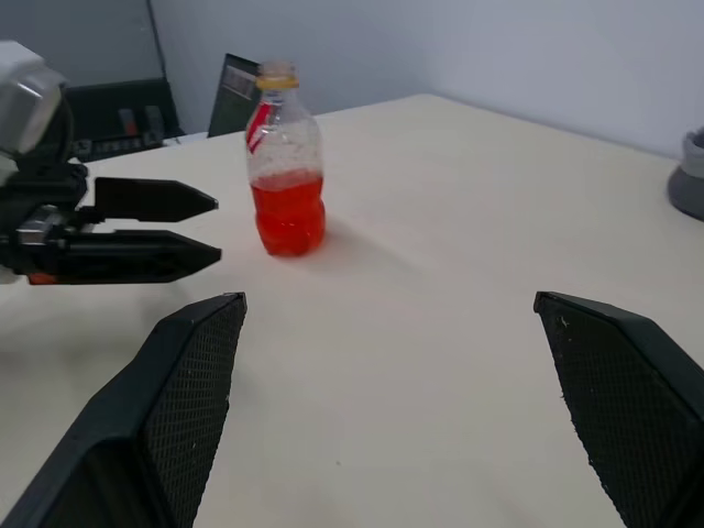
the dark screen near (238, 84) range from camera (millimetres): 967
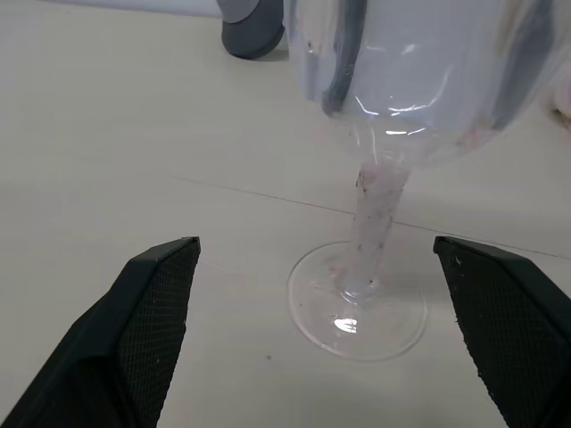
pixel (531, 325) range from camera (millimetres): 64
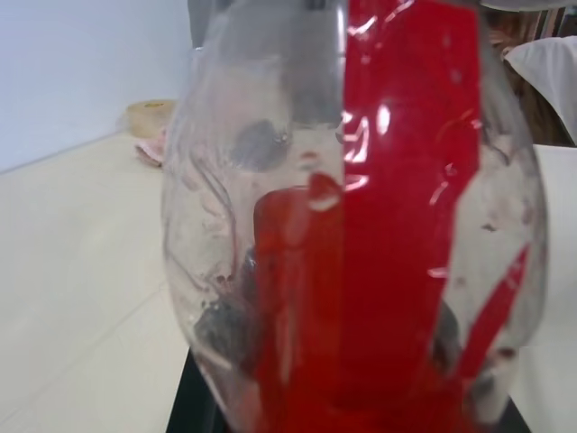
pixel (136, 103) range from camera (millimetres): 729
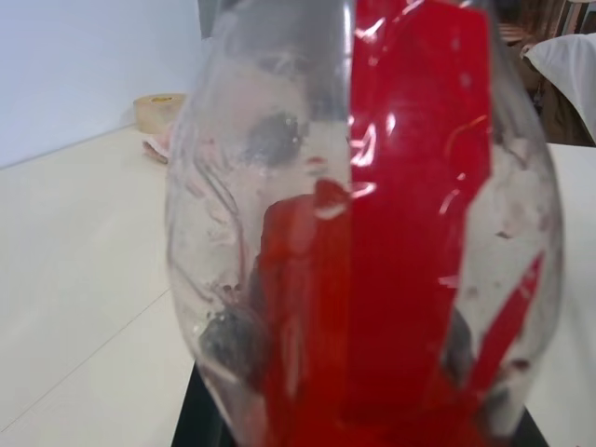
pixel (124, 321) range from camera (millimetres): 270
